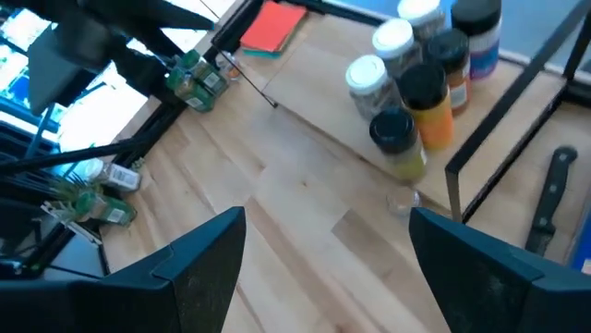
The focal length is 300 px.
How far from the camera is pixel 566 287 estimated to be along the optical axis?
0.179ft

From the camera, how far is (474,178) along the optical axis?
33.6 cm

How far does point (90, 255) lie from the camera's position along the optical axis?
0.701 meters

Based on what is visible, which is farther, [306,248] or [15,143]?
[15,143]

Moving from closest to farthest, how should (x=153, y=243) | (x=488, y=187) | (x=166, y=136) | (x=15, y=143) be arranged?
1. (x=488, y=187)
2. (x=153, y=243)
3. (x=166, y=136)
4. (x=15, y=143)

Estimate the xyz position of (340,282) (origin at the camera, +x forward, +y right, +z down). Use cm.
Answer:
(40.4, 5.3, 15.6)

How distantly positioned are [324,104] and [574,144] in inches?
12.63

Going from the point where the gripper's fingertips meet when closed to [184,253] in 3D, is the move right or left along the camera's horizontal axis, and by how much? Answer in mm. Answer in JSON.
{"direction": "left", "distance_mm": 38}

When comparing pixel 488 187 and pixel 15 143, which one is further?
pixel 15 143

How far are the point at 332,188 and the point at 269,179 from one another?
4.95 inches

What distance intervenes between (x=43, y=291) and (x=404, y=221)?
1.322 feet

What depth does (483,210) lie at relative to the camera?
1.175ft

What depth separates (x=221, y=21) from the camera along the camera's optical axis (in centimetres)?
84.1

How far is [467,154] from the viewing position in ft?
0.720

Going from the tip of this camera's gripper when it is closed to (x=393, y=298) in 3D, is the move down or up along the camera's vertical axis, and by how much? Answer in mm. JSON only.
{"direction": "down", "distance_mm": 143}

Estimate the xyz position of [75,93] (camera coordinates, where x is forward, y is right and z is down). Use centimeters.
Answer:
(91.3, -69.8, -22.6)

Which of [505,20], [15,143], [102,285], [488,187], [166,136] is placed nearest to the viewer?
[102,285]

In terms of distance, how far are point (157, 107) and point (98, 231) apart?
1.111 ft

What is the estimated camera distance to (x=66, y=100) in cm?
90.3

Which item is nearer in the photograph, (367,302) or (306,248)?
(367,302)

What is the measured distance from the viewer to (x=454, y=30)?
0.302 meters

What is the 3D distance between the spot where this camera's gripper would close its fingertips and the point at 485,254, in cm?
5.2

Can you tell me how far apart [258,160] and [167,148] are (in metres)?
0.293

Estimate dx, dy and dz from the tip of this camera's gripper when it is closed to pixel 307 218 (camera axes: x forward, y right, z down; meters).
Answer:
(0.358, -0.001, 0.062)

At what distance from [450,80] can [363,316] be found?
0.297 meters

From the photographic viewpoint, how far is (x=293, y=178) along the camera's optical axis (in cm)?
51.1

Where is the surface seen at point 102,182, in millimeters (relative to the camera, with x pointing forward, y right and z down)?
(662, -445, 34)
